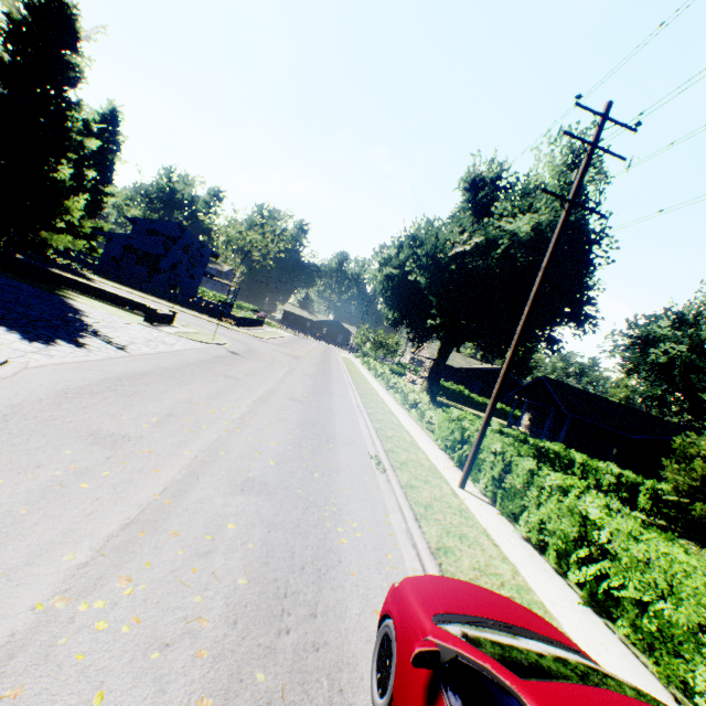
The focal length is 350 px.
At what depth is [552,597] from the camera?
245 inches

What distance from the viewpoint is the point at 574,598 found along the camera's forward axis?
648 cm

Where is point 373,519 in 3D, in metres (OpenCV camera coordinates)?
(0.40, 3.25, 6.91)

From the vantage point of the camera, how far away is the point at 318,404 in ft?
50.1

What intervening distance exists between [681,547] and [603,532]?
1.09 meters

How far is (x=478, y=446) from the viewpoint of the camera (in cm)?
1043

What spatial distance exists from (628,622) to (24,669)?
7.85 m

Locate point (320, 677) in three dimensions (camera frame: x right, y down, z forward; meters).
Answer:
(-0.31, 3.11, 3.38)

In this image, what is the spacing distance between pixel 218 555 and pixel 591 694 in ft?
12.9

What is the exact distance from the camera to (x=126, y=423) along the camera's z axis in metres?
7.06

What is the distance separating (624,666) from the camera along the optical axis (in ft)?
16.6

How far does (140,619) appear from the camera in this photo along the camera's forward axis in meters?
3.30

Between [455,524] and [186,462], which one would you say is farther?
[455,524]

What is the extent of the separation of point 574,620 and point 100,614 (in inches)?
265

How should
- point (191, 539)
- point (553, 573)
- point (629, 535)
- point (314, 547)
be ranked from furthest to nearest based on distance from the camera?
point (553, 573) → point (629, 535) → point (314, 547) → point (191, 539)

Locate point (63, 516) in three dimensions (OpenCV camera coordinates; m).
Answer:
(-3.41, 1.93, 4.16)

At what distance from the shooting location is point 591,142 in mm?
10062

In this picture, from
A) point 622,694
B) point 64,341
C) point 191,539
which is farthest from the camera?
point 64,341

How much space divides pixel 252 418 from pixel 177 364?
487cm

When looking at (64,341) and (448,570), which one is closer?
(448,570)

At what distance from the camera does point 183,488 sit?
5602 mm

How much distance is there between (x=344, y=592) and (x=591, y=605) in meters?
4.92

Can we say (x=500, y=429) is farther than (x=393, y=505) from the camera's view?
Yes
